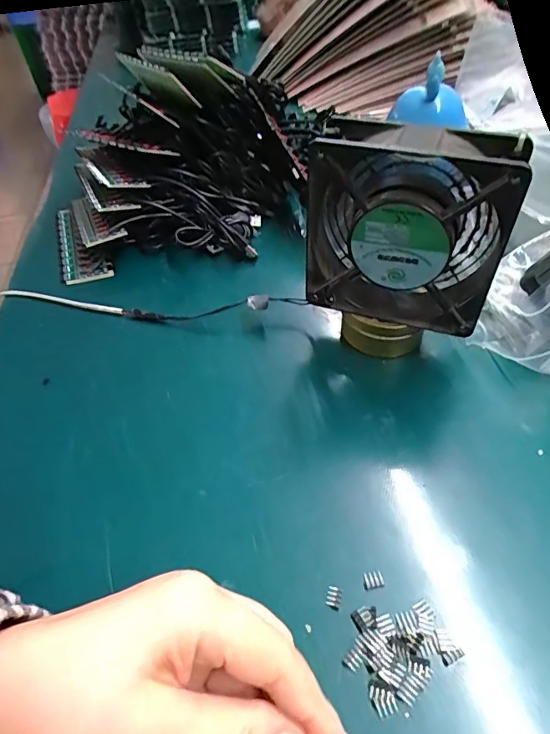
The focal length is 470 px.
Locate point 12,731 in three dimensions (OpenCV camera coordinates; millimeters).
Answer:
(-78, 109, 139)

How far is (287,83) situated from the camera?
71.4 cm

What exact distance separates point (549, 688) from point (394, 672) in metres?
0.070

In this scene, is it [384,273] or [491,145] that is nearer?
[491,145]

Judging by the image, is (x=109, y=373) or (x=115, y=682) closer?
(x=115, y=682)

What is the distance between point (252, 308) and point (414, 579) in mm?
228

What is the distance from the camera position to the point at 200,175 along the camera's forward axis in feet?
1.487

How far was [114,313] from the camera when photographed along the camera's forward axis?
39.7 cm

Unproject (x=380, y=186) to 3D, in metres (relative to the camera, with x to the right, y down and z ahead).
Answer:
(0.066, -0.113, 0.293)

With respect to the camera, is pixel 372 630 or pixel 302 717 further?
pixel 372 630

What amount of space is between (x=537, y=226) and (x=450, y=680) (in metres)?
0.360

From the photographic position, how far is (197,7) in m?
0.856

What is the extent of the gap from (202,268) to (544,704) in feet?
1.310

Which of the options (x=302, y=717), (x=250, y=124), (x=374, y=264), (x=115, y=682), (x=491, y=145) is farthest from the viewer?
(x=250, y=124)

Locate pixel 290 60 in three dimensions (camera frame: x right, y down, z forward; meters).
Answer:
(0.024, -0.482, 0.734)

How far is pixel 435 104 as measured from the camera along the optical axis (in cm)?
37.7

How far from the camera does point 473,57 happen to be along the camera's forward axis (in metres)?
0.593

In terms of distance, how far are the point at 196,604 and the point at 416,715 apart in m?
0.118

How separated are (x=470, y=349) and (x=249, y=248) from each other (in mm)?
218

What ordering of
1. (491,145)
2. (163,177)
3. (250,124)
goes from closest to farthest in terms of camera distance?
1. (491,145)
2. (163,177)
3. (250,124)

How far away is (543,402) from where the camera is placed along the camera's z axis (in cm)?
32.5

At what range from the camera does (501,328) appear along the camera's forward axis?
0.364 meters

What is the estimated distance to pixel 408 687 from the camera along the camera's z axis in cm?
21.1
